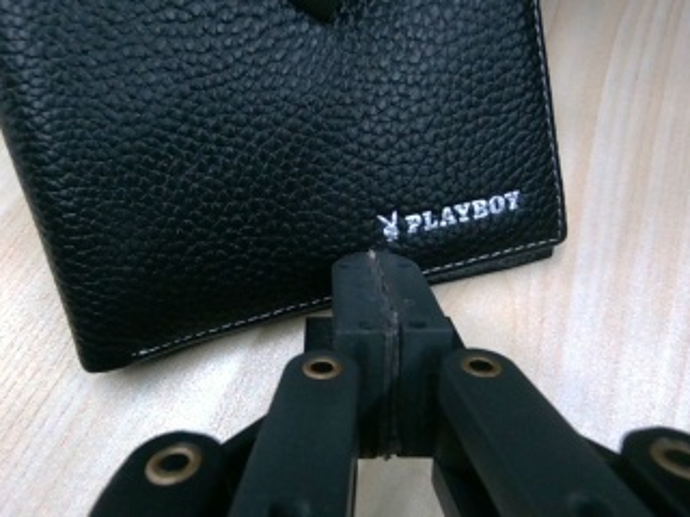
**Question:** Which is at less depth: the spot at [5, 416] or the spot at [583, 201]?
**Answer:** the spot at [5, 416]

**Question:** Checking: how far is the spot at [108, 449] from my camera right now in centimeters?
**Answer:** The camera is 10.3 centimetres from the spot at [108, 449].

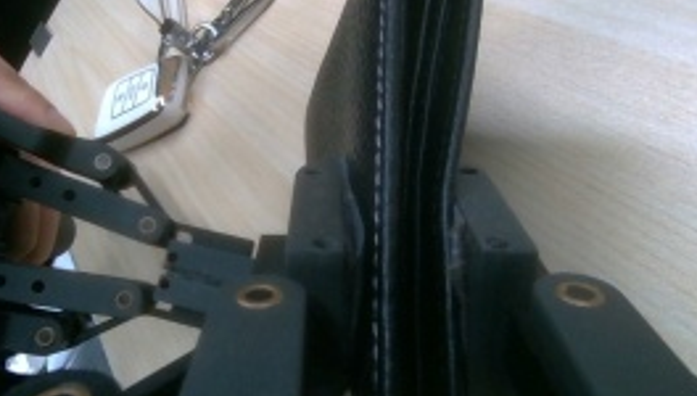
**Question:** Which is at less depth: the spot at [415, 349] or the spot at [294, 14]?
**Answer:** the spot at [415, 349]

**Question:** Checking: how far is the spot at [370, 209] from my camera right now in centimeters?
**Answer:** The camera is 8.9 centimetres from the spot at [370, 209].

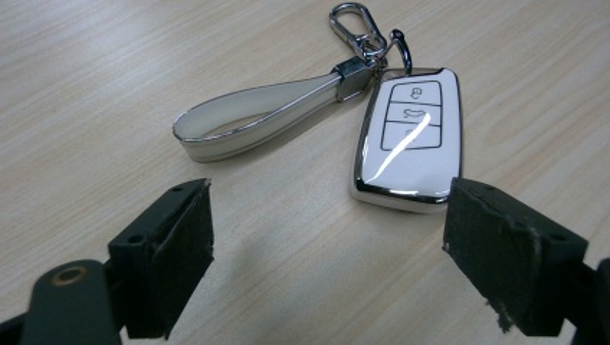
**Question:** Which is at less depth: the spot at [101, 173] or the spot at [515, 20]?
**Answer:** the spot at [101, 173]

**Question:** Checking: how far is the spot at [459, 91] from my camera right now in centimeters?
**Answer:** The camera is 13.0 centimetres from the spot at [459, 91].

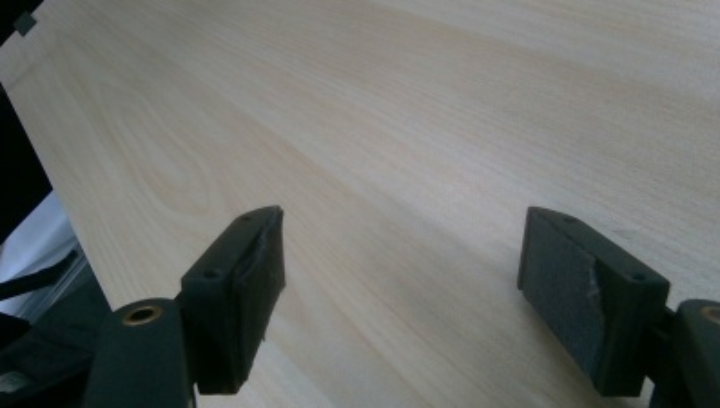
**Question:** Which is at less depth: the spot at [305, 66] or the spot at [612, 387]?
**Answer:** the spot at [612, 387]

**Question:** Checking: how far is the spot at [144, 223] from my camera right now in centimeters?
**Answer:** The camera is 20.1 centimetres from the spot at [144, 223].

